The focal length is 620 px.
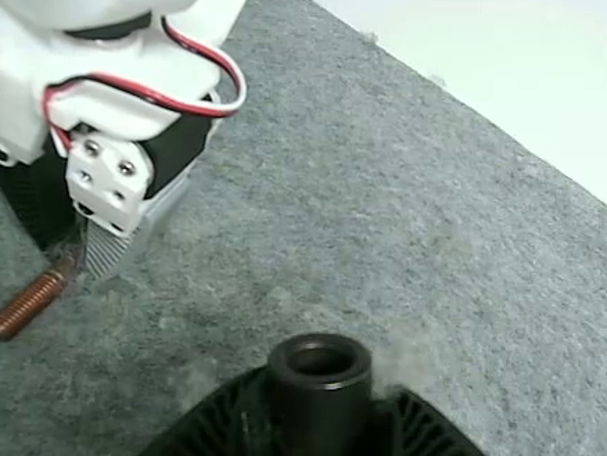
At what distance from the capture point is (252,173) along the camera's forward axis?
1.055ft

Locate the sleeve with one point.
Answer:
(320,435)

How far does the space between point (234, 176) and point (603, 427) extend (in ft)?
0.691

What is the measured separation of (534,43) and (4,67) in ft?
1.164

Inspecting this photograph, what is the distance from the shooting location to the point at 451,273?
0.315 meters

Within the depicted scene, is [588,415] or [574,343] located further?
[574,343]

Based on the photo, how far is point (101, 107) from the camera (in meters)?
0.170

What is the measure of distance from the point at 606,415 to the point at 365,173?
0.579 ft

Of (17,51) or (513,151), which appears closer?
(17,51)

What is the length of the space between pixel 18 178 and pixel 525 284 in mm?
248

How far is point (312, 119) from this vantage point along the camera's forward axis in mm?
378

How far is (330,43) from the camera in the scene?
1.501ft

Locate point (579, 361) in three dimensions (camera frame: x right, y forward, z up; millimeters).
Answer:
(137, 299, -66)

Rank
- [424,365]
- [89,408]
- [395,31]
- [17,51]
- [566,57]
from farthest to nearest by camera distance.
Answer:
[395,31], [566,57], [424,365], [89,408], [17,51]

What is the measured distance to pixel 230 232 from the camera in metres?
0.285

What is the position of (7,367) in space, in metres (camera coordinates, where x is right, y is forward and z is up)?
(-0.094, 0.206, -0.045)

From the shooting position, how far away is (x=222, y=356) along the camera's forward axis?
235mm

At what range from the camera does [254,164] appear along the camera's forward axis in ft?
1.072
